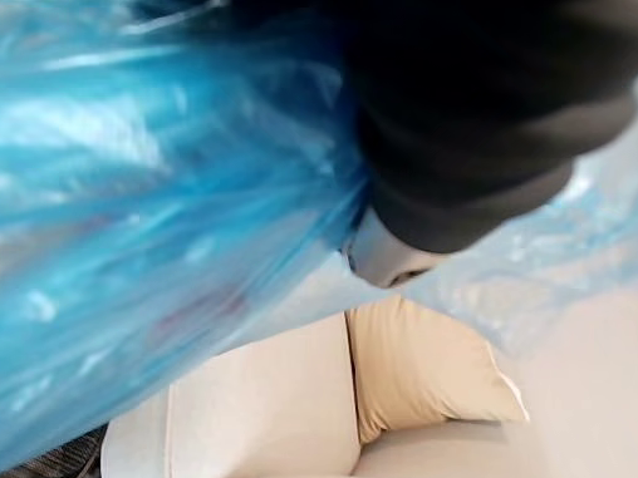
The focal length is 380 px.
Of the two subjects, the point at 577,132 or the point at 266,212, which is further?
the point at 266,212

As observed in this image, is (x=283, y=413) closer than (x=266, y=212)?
No

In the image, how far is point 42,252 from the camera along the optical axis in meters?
0.078

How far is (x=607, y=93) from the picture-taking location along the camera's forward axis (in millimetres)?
62

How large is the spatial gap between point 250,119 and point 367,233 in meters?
0.049

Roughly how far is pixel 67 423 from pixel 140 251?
0.189ft

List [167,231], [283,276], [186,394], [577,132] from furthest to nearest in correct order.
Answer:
[186,394], [283,276], [167,231], [577,132]

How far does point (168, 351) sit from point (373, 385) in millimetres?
787

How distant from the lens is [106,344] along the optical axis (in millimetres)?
90

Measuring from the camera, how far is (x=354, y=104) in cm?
9.3

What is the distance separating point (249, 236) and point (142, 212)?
0.087ft

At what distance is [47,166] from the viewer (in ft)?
0.247

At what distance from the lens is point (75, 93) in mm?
78

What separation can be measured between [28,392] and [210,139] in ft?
0.251

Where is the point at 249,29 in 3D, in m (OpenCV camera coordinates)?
(-0.018, -0.053, 0.097)

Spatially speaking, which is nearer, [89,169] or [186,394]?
[89,169]

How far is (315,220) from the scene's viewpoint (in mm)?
108

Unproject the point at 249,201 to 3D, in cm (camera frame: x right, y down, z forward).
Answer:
(-1.8, -1.0, 9.5)

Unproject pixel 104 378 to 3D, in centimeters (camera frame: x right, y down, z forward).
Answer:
(-5.3, 3.5, 9.4)

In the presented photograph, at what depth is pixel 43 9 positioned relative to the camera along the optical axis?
0.296 feet

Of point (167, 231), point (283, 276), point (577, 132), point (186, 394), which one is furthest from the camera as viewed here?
point (186, 394)

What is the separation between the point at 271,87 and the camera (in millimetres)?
93
